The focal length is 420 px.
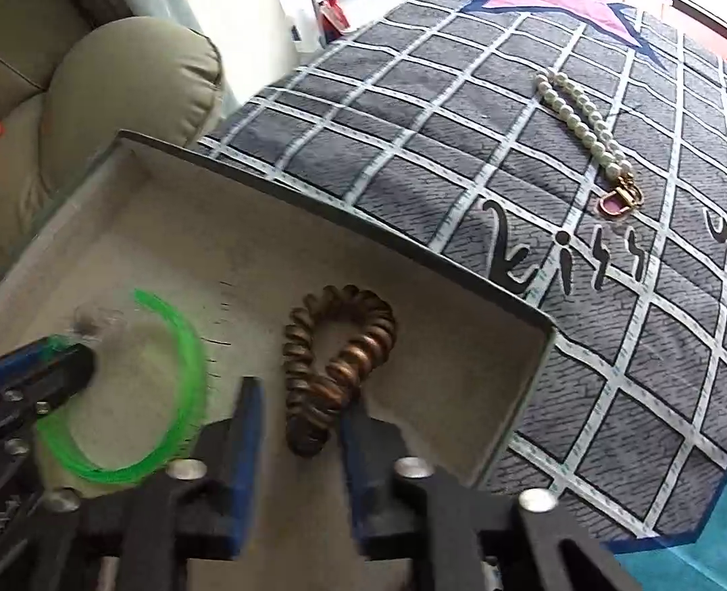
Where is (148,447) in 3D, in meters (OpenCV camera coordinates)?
(-0.076, 0.056, 0.129)

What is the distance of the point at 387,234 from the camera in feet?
0.408

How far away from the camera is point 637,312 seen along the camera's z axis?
0.452 feet

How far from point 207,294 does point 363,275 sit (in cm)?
6.3

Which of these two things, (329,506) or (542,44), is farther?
(542,44)

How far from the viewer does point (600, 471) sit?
0.115 metres

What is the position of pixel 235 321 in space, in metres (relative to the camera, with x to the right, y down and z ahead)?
(-0.047, 0.010, 0.149)

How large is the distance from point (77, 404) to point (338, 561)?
12.0 centimetres

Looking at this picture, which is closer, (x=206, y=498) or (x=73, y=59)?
(x=206, y=498)

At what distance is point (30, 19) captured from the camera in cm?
50.1

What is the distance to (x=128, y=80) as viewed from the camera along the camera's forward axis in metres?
0.352

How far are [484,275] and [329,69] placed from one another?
16.0 cm

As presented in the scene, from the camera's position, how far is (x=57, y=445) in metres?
0.120

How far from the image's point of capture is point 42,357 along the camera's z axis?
124 mm

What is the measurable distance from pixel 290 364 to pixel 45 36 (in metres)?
0.929

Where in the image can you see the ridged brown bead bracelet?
(342,346)

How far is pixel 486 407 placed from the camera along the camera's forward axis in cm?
11.8

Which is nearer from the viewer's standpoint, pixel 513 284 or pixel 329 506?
pixel 329 506
